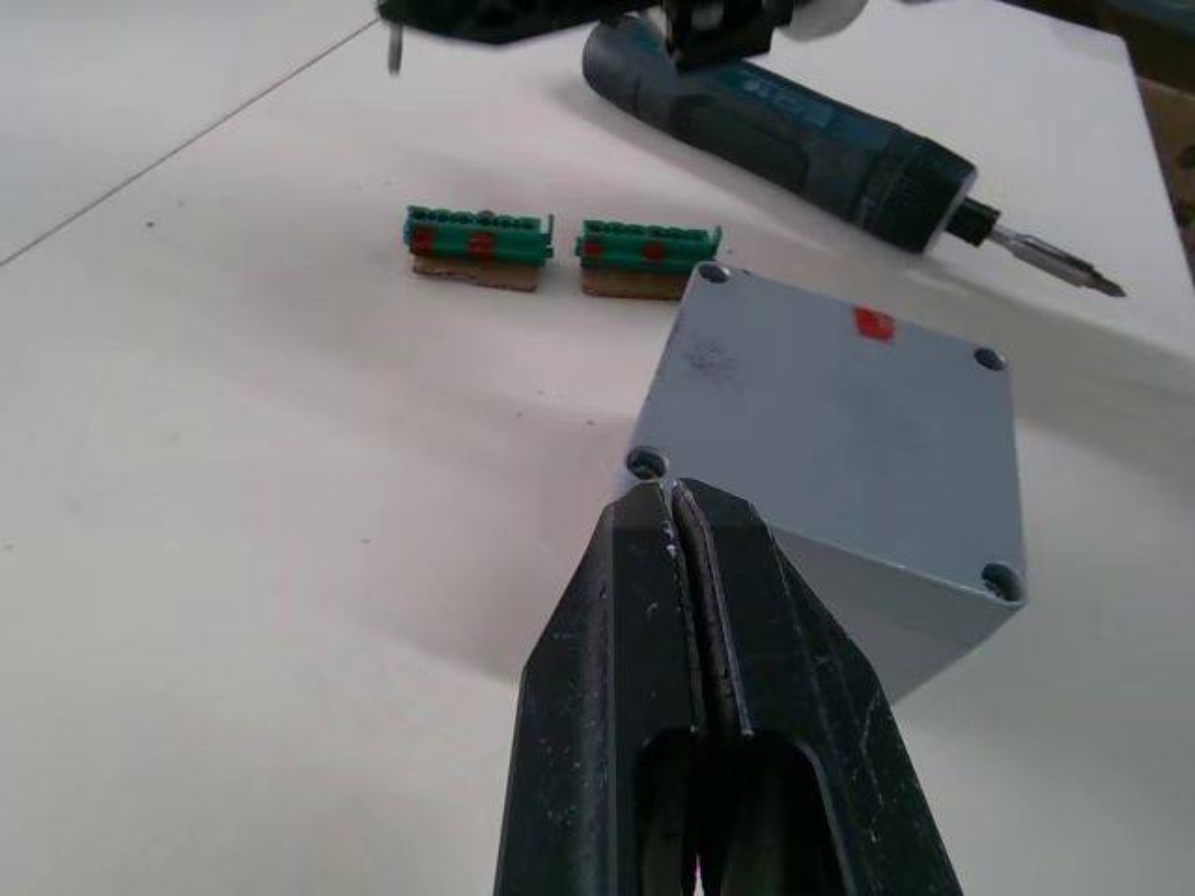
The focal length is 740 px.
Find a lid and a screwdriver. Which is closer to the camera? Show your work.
Lid: pixel (844, 402), depth: about 14.7 cm
Screwdriver: pixel (785, 131), depth: about 29.4 cm
Comparison: 14.7 < 29.4
Closer to the camera: lid
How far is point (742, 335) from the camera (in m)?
0.16
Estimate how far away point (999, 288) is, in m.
0.29
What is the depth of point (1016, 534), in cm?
13.4
